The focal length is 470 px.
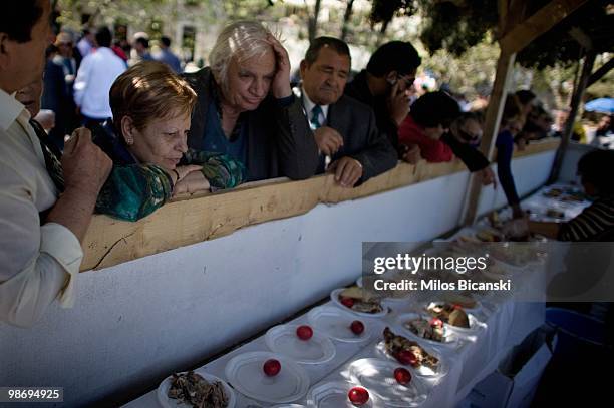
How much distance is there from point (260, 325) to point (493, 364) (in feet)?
4.31

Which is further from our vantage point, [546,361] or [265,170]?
[546,361]

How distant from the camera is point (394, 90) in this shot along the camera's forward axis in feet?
8.54

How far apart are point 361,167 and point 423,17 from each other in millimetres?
3236

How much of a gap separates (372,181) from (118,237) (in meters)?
1.51

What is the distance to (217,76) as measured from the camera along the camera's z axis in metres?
1.72

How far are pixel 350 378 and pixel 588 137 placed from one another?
11.0 metres

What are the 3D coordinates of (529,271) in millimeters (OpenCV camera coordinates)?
(1389, 420, 2916)

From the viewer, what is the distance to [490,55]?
17484 millimetres

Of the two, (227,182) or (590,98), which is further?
(590,98)

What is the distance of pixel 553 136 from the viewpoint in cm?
739

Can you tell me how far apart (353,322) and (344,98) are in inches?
42.9

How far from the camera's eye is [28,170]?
89 cm

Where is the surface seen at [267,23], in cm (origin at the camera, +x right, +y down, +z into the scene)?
(-16, -72, 187)

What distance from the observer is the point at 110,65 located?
4840mm

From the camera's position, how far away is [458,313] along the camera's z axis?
2.14m

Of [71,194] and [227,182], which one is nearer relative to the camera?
[71,194]

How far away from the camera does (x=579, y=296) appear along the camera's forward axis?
3.25m

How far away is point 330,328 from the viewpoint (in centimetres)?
195

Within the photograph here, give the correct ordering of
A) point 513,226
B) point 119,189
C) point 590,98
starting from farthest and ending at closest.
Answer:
point 590,98 > point 513,226 > point 119,189

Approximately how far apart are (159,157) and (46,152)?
366 mm

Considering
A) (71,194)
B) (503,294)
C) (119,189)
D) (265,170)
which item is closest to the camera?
(71,194)

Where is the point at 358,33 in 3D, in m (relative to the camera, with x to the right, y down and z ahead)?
(1.20, -3.97, 10.85)
